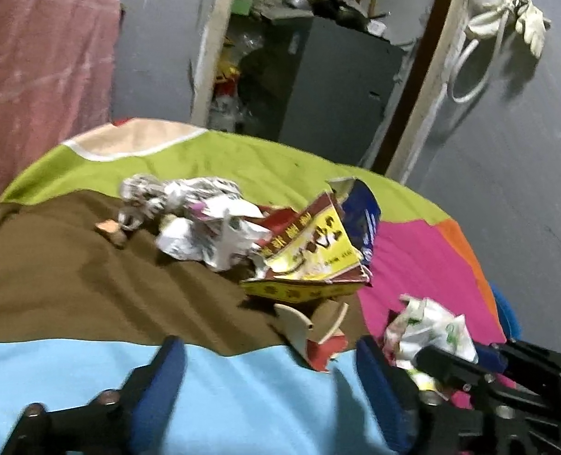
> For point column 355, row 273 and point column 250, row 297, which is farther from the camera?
point column 250, row 297
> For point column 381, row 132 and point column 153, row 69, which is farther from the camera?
point column 381, row 132
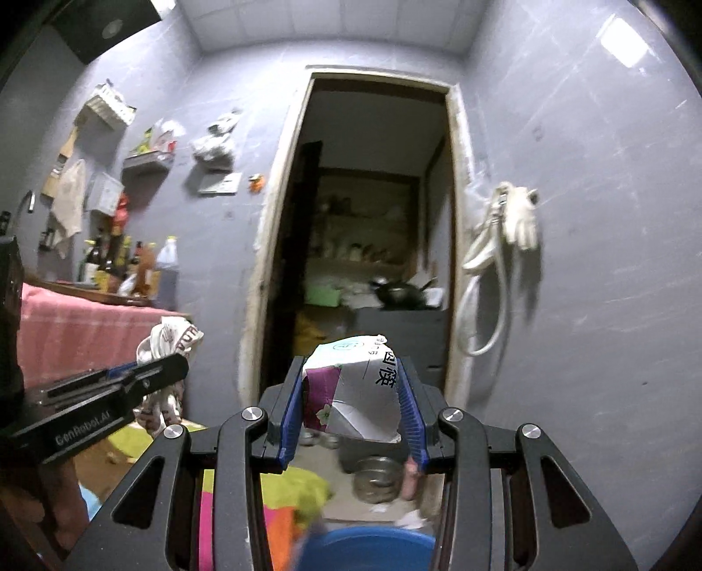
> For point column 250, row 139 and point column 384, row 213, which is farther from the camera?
point column 384, row 213
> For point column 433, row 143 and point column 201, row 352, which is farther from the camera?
point column 433, row 143
